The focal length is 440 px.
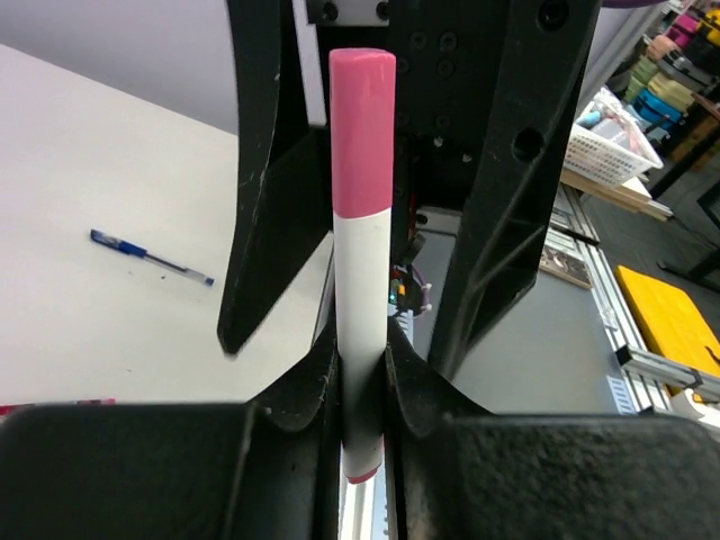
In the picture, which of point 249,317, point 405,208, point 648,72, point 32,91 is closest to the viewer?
point 249,317

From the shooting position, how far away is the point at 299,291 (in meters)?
0.575

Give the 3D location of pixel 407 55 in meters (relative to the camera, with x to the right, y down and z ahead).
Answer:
(0.013, -0.070, 0.143)

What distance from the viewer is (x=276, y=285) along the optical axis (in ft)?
0.547

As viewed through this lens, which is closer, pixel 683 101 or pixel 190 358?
pixel 190 358

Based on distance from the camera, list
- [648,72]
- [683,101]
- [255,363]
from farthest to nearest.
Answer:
[648,72] → [683,101] → [255,363]

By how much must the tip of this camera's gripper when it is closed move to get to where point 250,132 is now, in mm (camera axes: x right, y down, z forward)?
(-39, -67, 3)

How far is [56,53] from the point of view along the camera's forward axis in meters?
0.740

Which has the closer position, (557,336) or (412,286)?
(412,286)

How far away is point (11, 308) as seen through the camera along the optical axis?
0.420m

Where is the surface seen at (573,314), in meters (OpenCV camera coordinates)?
(0.364, 0.075, 0.775)

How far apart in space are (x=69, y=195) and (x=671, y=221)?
4478 mm

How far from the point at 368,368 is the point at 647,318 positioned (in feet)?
6.468

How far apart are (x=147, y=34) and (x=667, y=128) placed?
4548 mm

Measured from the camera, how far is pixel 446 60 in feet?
0.457

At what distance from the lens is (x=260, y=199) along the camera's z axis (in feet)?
0.485

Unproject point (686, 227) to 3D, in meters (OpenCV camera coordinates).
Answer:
(2.809, -0.386, 3.829)

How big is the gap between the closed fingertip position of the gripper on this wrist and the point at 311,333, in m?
0.400

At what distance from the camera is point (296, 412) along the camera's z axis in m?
0.074

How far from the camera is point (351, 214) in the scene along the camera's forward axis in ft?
0.296

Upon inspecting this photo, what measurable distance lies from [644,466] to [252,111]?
0.494 ft

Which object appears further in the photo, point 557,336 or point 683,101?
point 683,101

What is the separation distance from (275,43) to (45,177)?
1.776 feet

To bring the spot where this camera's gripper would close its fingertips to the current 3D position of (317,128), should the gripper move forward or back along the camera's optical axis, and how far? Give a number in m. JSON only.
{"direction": "forward", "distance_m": 0.026}

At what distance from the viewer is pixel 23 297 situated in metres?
0.432

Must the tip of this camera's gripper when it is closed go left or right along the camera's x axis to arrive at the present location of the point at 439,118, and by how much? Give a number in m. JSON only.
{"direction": "right", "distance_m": 0.027}

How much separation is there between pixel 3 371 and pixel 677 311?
2214 mm
